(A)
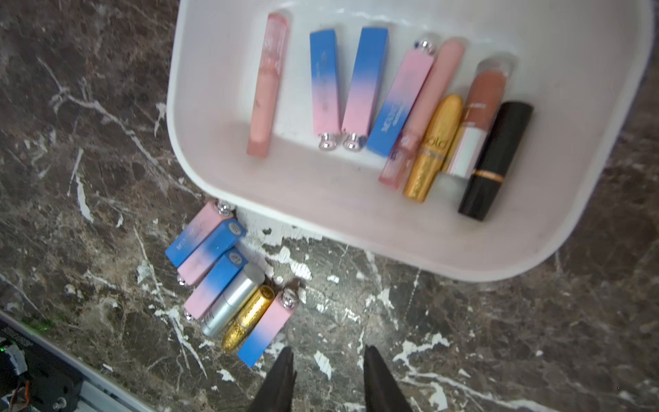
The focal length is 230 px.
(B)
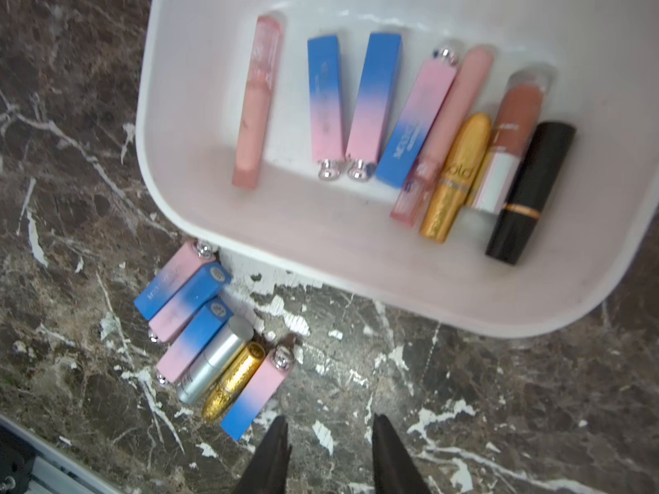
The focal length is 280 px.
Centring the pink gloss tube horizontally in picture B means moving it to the left.
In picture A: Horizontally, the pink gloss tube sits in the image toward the right.
